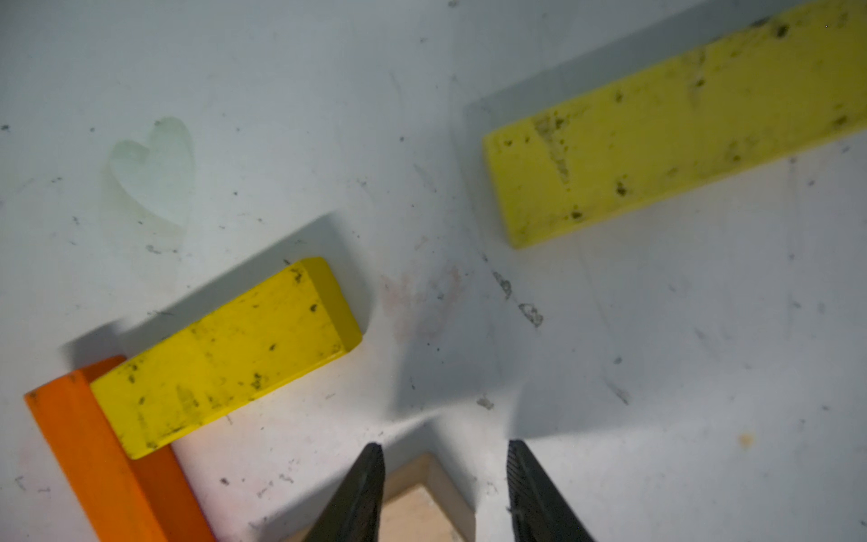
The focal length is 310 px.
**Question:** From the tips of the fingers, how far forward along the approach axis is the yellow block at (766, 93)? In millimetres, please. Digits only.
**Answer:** 21

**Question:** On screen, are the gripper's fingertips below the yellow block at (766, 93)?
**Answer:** yes

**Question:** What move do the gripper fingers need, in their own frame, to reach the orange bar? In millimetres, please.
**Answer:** left by 109, then down by 26, then forward by 1

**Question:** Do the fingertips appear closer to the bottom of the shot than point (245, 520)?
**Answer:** no

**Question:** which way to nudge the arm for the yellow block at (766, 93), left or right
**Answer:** right

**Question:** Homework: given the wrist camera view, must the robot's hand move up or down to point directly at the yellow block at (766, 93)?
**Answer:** up

